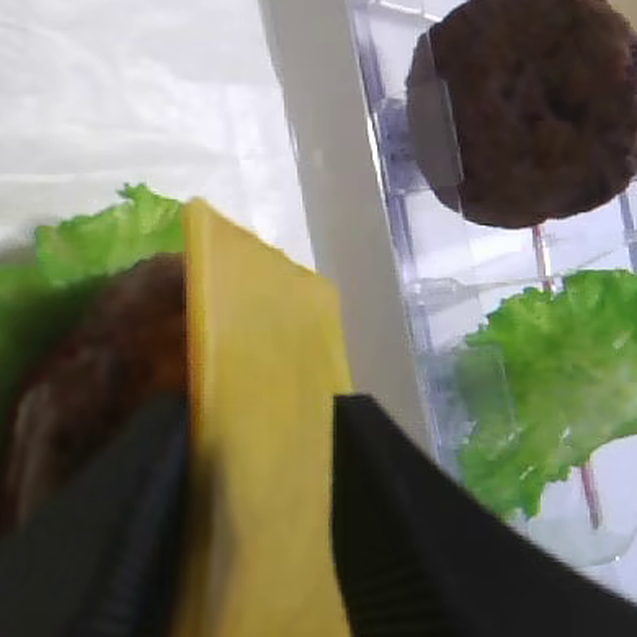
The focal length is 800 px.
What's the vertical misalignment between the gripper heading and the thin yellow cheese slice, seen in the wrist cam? Down by 1 inch.
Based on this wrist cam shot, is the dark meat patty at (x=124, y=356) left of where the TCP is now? Yes.
